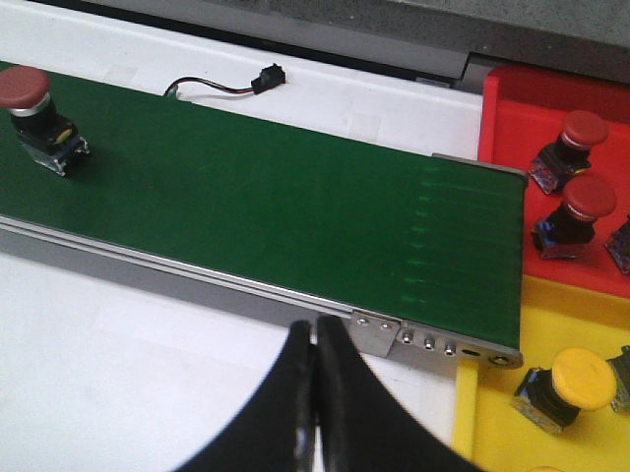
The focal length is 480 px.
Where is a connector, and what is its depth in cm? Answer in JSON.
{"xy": [272, 76], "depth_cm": 53.8}
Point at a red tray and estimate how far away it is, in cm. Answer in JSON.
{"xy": [528, 100], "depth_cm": 53.0}
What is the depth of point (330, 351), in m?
0.094
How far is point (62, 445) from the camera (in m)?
0.338
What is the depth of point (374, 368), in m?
0.376
